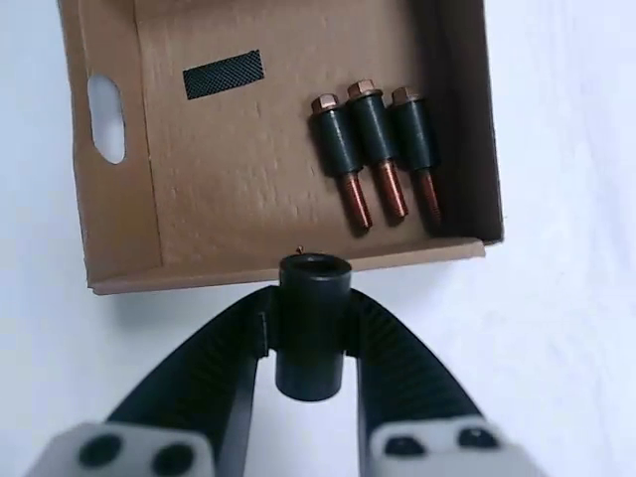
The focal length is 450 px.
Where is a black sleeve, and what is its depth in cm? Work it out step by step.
Position in the image: (311, 343)
Opposite edges: (303, 400), (315, 253)
Span in the image = √((315 - 303)² + (400 - 253)²) = 147 px
True span ≈ 4.4 cm
Depth = focal length · true span / span in the image = 450 · 4.4 / 147 = 13.5 cm
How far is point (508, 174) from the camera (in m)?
0.237
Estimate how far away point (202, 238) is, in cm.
26.4
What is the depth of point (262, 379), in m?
0.258
